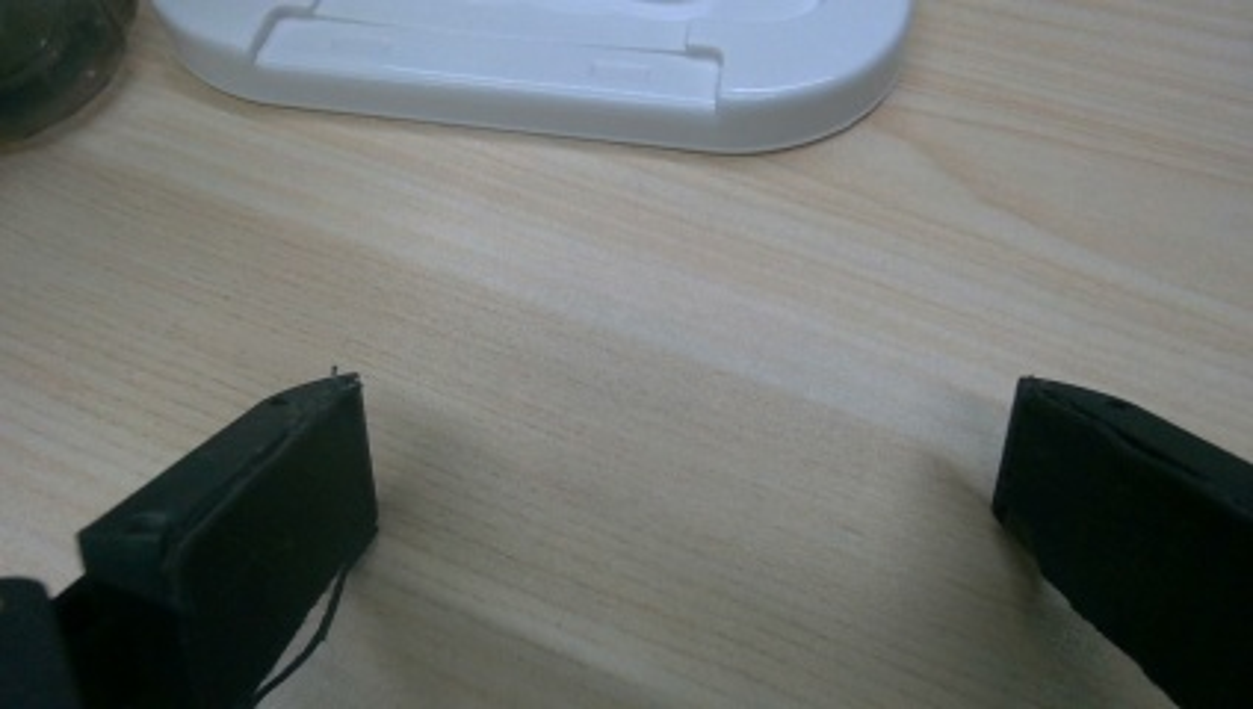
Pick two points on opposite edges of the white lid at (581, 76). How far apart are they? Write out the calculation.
Real size ≈ 14.5 cm
Edge pixels: (202, 76), (893, 76)
Size in the image = 893 - 202 = 691 px
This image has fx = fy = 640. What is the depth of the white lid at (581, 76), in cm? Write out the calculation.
Distance = focal length · real size / size in the image = 640 · 14.5 / 691 = 13.4 cm
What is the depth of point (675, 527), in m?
0.097
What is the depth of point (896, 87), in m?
0.139
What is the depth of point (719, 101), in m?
0.121
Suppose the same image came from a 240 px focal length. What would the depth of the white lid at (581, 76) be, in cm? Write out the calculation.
Distance = focal length · real size / size in the image = 240 · 14.5 / 691 = 5.0 cm
